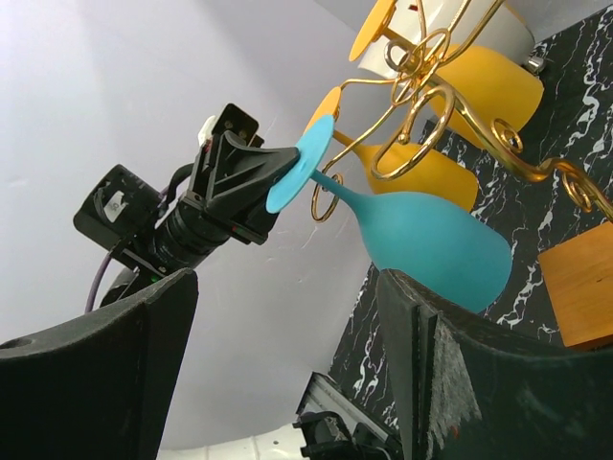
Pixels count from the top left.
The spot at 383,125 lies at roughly 88.0 cm from the camera.
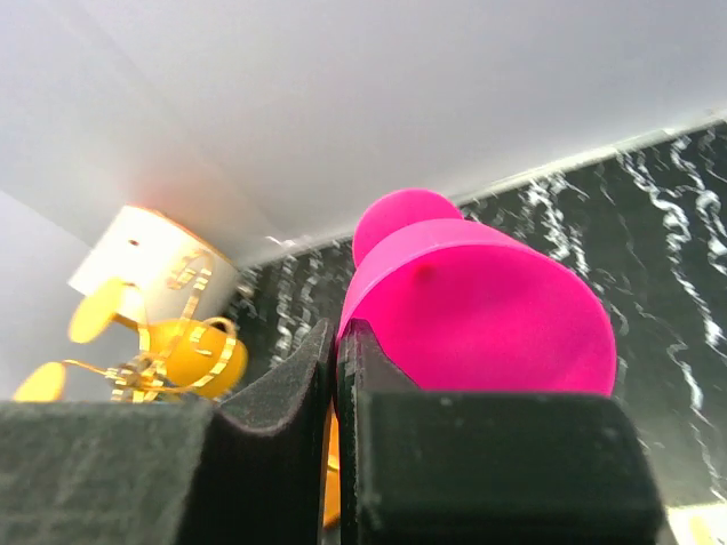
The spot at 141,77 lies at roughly 64.9 cm from the camera.
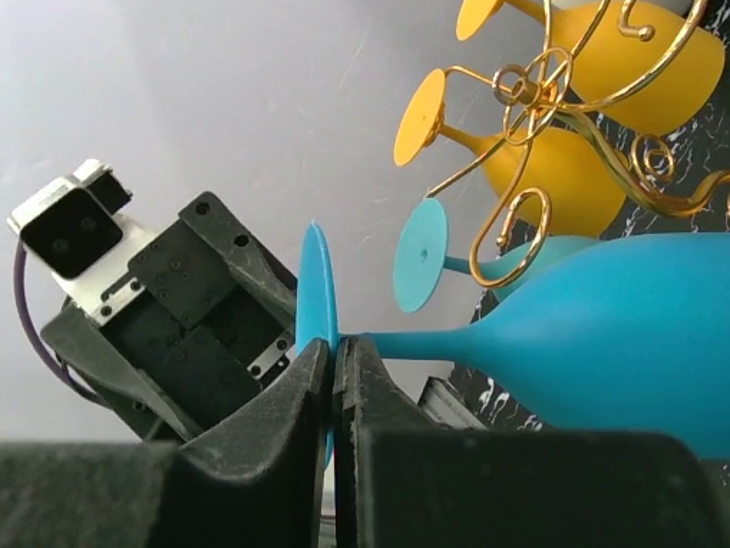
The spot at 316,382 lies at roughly 10.9 cm from the camera.
